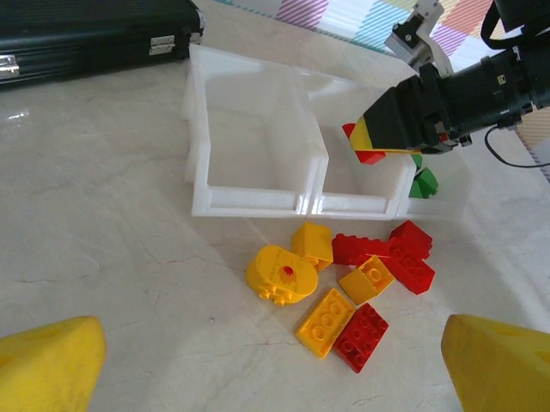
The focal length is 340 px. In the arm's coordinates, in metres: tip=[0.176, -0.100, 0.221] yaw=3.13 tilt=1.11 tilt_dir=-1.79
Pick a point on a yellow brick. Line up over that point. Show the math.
Yellow brick: pixel (321, 328)
Going straight down, the gripper lands at: (162, 402)
Offset right in the picture ≈ 0.133 m
Offset up in the picture ≈ 0.065 m
Picture right, in the arm's axes = (cos(yaw), sin(yaw)) = (cos(3.13), sin(3.13)) = (-1.000, 0.012)
Picture up, in the arm's axes = (-sin(yaw), cos(yaw)) = (-0.012, -1.000)
Move = offset right * picture right + offset up * picture up = 0.133 * (-1.000, 0.012) + 0.065 * (-0.012, -1.000) = (-0.134, -0.063) m
Goal = tip + move = (0.176, -0.100) + (-0.134, -0.063) = (0.042, -0.163) m
Distance to move = sqrt((-0.134)^2 + (-0.063)^2) = 0.148 m
Already lined up (within 0.02 m)? 0.148 >= 0.02, so no
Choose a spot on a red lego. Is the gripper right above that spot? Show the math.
Red lego: pixel (356, 343)
Going straight down, the gripper lands at: (162, 402)
Offset right in the picture ≈ 0.164 m
Offset up in the picture ≈ 0.051 m
Picture right, in the arm's axes = (cos(yaw), sin(yaw)) = (cos(3.13), sin(3.13)) = (-1.000, 0.012)
Picture up, in the arm's axes = (-sin(yaw), cos(yaw)) = (-0.012, -1.000)
Move = offset right * picture right + offset up * picture up = 0.164 * (-1.000, 0.012) + 0.051 * (-0.012, -1.000) = (-0.165, -0.049) m
Goal = tip + move = (0.176, -0.100) + (-0.165, -0.049) = (0.011, -0.149) m
Distance to move = sqrt((-0.165)^2 + (-0.049)^2) = 0.172 m
Lined up (within 0.02 m)? 0.172 >= 0.02, so no
